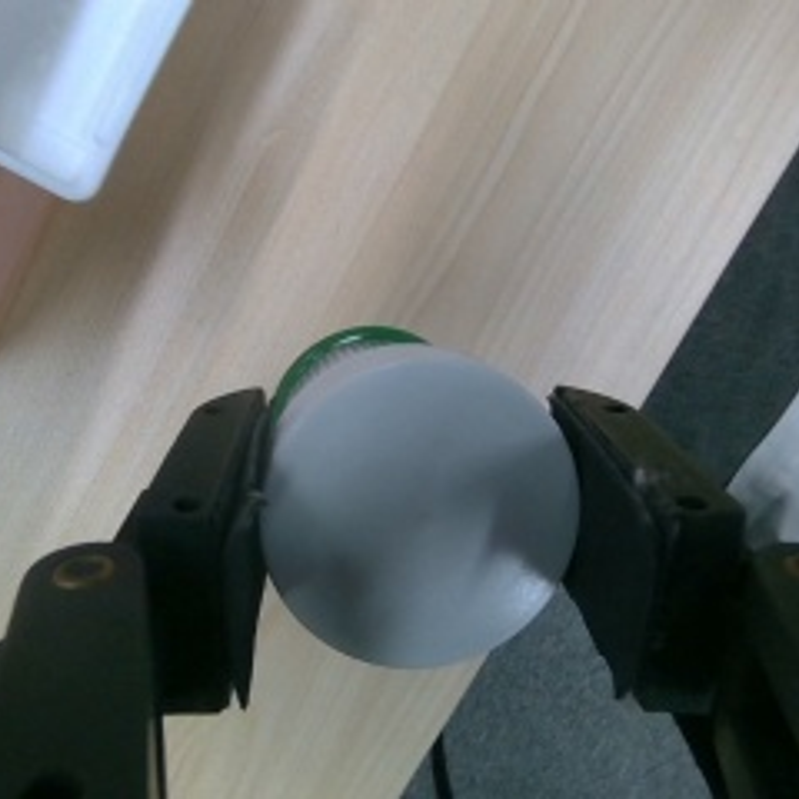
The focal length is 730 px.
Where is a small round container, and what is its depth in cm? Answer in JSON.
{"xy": [421, 517], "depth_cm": 8.8}
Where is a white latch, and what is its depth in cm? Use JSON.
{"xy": [14, 74], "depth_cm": 10.2}
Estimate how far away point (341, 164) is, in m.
0.21
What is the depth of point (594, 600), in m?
0.09
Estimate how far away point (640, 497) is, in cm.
7.7
